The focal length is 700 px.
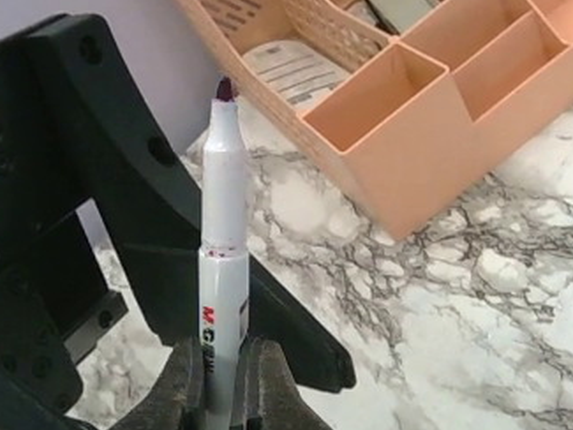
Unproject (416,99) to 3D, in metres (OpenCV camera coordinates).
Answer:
(0.078, -0.068, 0.424)

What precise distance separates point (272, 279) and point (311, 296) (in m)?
0.31

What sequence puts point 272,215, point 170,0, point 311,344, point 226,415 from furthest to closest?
point 170,0, point 272,215, point 311,344, point 226,415

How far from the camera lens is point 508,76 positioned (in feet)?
1.56

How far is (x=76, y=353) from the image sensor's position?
20.9cm

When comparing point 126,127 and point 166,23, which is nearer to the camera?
point 126,127

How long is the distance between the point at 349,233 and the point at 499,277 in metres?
0.12

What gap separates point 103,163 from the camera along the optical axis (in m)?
0.19

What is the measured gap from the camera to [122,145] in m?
0.18

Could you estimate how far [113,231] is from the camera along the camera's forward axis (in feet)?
0.65

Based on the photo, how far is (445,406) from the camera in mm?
379

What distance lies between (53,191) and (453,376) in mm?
272

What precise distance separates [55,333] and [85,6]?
517 millimetres

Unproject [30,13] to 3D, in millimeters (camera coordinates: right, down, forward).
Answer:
(-228, -179, 622)

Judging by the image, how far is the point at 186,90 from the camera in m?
0.72

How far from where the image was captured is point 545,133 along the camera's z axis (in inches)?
18.72

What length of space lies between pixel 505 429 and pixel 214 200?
28.1 cm

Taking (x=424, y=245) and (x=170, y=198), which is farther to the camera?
(x=424, y=245)

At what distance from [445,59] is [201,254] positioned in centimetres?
39.3

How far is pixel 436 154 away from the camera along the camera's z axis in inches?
17.73

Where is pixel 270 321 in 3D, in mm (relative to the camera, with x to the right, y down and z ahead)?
(-4, 28, 181)

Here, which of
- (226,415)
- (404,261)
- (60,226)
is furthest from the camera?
(404,261)
